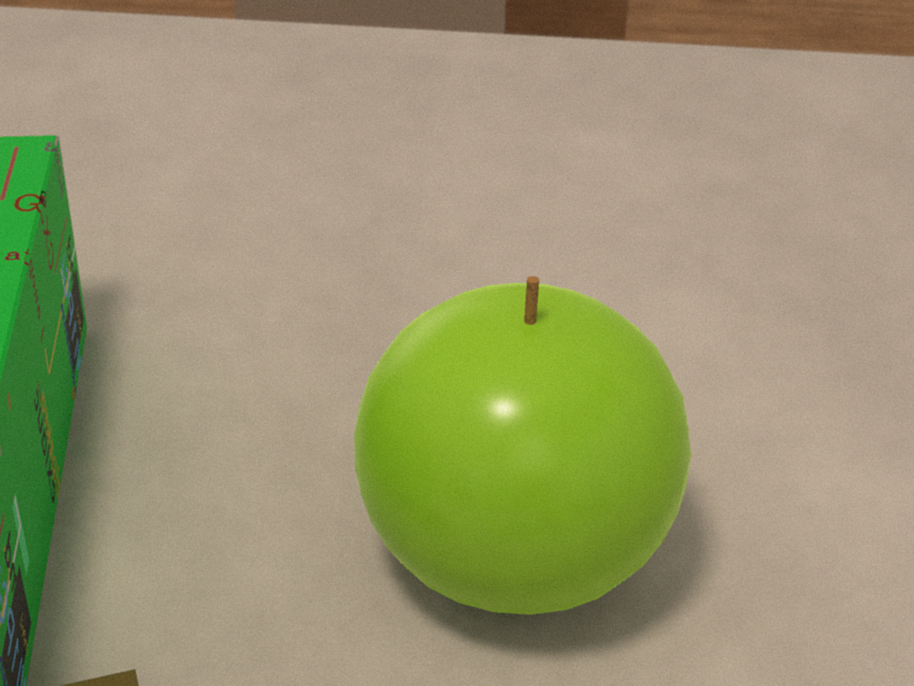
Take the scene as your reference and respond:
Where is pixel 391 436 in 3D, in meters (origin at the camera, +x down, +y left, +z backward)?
(0.019, 0.013, -0.296)

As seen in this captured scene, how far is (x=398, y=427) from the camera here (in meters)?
0.295

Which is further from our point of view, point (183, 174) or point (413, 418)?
point (183, 174)

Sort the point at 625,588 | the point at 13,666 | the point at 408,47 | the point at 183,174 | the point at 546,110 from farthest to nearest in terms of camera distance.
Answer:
1. the point at 408,47
2. the point at 546,110
3. the point at 183,174
4. the point at 625,588
5. the point at 13,666

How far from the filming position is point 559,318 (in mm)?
301

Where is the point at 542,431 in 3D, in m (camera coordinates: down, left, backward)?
(0.017, -0.016, -0.285)

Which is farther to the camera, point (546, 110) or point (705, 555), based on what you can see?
point (546, 110)

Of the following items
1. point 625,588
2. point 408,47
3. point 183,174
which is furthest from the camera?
point 408,47

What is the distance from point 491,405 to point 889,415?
0.473ft

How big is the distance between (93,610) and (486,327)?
0.353ft

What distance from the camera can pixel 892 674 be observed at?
1.031 feet

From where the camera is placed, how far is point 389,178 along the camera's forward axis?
47.5 centimetres

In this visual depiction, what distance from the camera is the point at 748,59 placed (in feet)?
1.815

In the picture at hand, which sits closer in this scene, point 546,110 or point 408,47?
point 546,110

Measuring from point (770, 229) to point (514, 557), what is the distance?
0.666ft

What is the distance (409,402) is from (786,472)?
0.383 feet

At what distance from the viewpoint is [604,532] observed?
0.953 ft

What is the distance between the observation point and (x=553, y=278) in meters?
0.432

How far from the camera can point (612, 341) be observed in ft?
0.985

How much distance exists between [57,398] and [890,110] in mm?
315

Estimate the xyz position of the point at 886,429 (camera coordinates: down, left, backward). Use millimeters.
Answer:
(22, -110, -380)

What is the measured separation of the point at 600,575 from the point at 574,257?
0.160m

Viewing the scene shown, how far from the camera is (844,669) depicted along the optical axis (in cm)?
31.5
